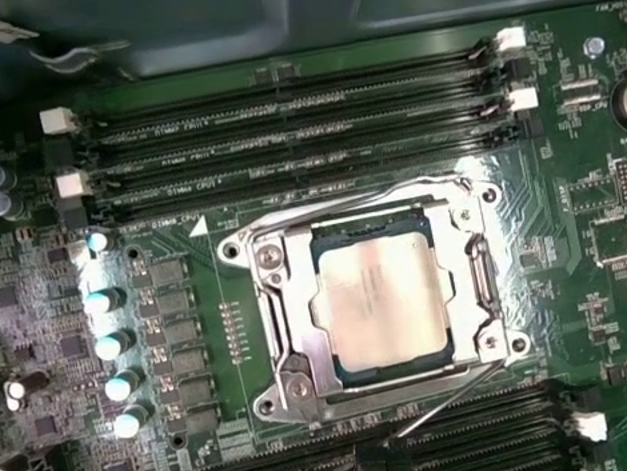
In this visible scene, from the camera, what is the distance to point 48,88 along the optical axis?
0.180 m

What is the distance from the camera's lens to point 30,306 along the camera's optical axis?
18.1 cm

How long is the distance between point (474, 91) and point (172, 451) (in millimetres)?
164

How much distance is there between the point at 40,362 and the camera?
180mm

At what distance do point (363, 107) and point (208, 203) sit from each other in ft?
0.205

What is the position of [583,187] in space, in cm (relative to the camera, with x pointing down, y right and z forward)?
(-1.8, 10.1, 19.2)

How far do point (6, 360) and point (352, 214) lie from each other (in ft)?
0.411

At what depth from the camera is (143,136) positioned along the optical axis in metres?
0.182

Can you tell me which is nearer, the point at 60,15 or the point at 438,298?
the point at 60,15

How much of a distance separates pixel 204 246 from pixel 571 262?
5.26 inches

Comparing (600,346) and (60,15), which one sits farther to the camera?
(600,346)

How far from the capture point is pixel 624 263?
0.192m

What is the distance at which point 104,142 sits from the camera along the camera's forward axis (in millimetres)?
180

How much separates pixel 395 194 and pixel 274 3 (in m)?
0.073

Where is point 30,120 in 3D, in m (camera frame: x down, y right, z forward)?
(-0.038, -0.094, 0.183)

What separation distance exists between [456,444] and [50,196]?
0.164 meters

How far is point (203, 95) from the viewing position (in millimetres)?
181

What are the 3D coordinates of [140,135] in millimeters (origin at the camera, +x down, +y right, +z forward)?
(-33, -57, 182)

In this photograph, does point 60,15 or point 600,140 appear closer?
point 60,15

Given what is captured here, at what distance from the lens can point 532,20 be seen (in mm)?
193

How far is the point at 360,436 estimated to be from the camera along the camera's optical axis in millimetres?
182
